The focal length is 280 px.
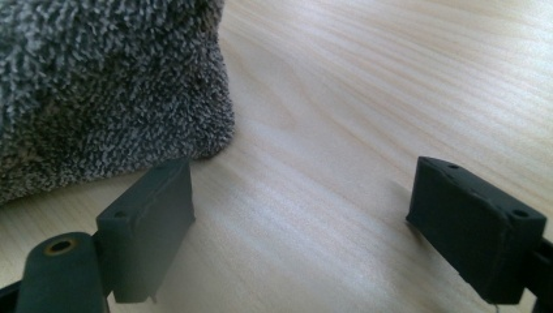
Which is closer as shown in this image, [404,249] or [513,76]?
[404,249]

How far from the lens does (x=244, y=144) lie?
11.6cm

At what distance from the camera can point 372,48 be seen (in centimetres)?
14.2

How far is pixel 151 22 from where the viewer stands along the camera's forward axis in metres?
0.073

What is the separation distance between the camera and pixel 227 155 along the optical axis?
0.373 ft

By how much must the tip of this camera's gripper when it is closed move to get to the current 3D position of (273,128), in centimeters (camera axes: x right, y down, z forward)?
(-1.0, -2.0, 0.7)

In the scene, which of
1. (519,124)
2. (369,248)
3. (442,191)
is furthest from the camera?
(519,124)

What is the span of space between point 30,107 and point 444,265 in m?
0.133

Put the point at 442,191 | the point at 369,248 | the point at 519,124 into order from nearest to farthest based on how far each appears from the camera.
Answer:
the point at 442,191 < the point at 369,248 < the point at 519,124

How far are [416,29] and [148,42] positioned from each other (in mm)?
136

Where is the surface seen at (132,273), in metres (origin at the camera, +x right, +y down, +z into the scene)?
(-0.031, 0.025, 0.060)

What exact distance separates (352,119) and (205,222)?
7.3cm

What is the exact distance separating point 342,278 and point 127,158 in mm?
87

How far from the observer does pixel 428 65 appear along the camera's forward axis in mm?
136

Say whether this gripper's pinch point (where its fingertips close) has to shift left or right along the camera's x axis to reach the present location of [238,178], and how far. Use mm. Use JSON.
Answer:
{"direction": "left", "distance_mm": 23}

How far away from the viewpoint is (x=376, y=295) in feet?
0.293

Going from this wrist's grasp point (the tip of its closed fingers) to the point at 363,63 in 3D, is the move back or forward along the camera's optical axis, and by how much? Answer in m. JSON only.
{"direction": "forward", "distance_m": 0.025}

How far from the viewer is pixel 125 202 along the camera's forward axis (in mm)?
62

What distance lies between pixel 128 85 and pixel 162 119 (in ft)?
0.055

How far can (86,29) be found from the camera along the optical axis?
0.070m

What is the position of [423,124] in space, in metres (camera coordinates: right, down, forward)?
(0.063, -0.014, 0.120)

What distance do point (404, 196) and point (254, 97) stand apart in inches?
2.94

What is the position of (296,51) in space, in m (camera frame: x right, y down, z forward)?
(0.011, -0.053, 0.142)

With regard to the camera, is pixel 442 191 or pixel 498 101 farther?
pixel 498 101

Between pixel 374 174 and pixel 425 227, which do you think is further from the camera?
pixel 374 174

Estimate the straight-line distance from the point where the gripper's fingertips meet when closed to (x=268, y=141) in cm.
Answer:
1.9

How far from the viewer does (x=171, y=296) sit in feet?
0.294
